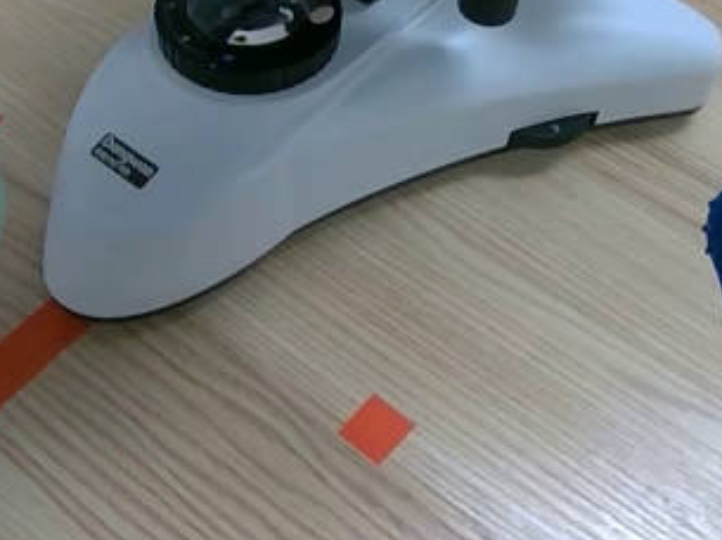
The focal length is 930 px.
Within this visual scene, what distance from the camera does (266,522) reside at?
312mm

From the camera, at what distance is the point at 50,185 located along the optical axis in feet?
1.241

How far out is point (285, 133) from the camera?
31.5 centimetres

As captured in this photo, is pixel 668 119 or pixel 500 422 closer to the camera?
pixel 500 422

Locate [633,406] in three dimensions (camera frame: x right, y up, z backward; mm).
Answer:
(101, -50, -343)

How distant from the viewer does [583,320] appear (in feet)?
1.182

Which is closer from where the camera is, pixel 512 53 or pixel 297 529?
pixel 297 529

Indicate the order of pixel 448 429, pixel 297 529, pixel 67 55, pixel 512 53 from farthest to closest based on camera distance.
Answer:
pixel 67 55 → pixel 512 53 → pixel 448 429 → pixel 297 529

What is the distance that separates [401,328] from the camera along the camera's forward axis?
13.94 inches

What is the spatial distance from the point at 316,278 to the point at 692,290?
5.99 inches

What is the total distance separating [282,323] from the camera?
0.352 meters

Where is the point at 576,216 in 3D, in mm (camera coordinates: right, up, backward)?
(91, 23, -389)

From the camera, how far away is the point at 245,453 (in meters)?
0.324

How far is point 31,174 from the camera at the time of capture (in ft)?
1.248

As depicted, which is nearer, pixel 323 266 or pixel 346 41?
pixel 346 41

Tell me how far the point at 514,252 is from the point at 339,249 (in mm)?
71

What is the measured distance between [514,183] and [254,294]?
4.82 inches

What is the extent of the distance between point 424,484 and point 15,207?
0.191 meters

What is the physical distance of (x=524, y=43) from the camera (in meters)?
0.363

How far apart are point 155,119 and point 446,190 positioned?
131mm

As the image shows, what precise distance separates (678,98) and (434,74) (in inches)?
5.09

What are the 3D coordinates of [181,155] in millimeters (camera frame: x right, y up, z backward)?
(-60, 39, -313)

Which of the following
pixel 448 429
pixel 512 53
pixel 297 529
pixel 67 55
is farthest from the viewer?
pixel 67 55
